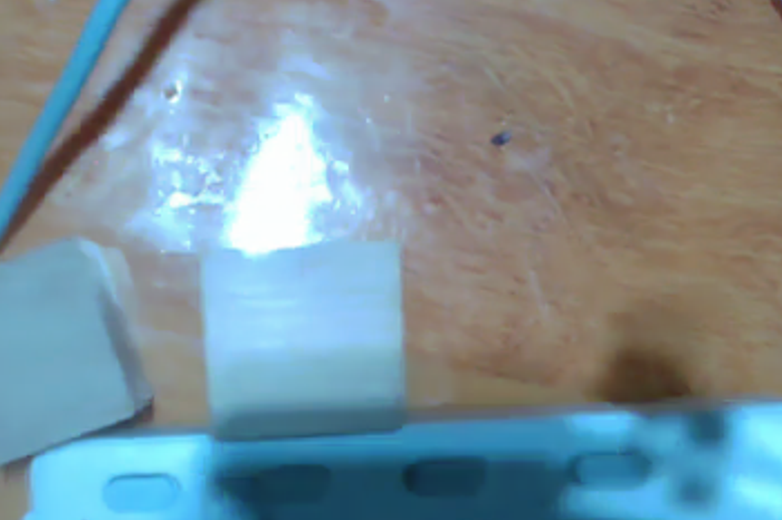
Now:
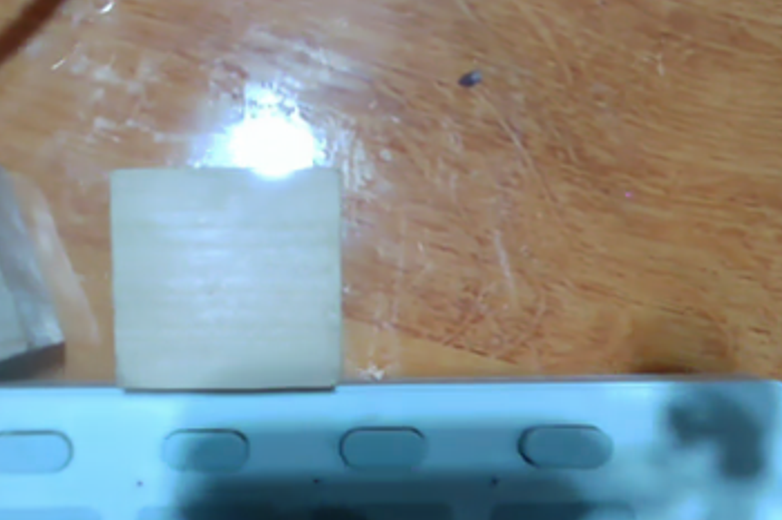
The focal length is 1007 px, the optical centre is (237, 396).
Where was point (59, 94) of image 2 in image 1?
[140, 177]
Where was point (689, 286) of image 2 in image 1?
[705, 310]
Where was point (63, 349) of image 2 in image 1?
[153, 397]
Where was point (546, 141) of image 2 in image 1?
[570, 189]
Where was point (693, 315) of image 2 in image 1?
[711, 335]
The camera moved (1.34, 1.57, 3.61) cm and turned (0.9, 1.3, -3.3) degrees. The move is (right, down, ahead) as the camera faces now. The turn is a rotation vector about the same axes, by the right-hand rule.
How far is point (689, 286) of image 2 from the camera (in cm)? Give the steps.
In image 1: (705, 310)
Lens distortion: small
With the camera's turn undone = (705, 310) rotated by (-0.9, -1.3, 3.3) degrees = (681, 353)
Parallax in y = 353 − 286 = 67 px
Pixels from centre = 353 − 396 = -43 px
Depth = (focal length × move down − pixels from centre × move ahead) ÷ parallax = (1007 × 1.57 − (-43) × 3.61) ÷ 67 = (1580.99 − (-155.23)) ÷ 67 = 1736.22 ÷ 67 = 25.9 cm
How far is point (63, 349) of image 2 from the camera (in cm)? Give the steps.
In image 1: (153, 397)
Lens distortion: small
With the camera's turn undone = (153, 397) rotated by (-0.9, -1.3, 3.3) degrees = (130, 407)
Parallax in x = 130 − 63 = 67 px
Pixels from centre = 130 − 237 = -107 px
Depth = (focal length × move right − pixels from centre × move ahead) ÷ parallax = (1007 × 1.34 − (-107) × 3.61) ÷ 67 = (1349.38 − (-386.27)) ÷ 67 = 1735.65 ÷ 67 = 25.9 cm
